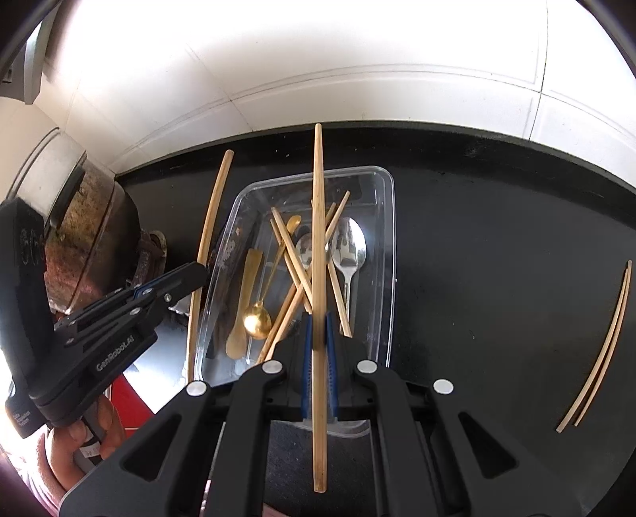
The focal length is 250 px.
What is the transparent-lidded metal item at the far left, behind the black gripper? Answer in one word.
Pot
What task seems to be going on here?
Someone seems to be using a hand-held gripper to pick up wooden sticks and sort them into or out of a clear container.
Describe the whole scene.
A black gripper holds a wooden chopstick upright in the view over a clear plastic container of chopsticks and spoons on a black counter. Two more chopsticks lie on the counter to the right, and white tiles line the wall behind. On the left are a pot and a hand near another black gripper device.
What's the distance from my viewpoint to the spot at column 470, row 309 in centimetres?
roughly 22.1 centimetres
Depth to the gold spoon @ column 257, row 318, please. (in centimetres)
roughly 27.4 centimetres
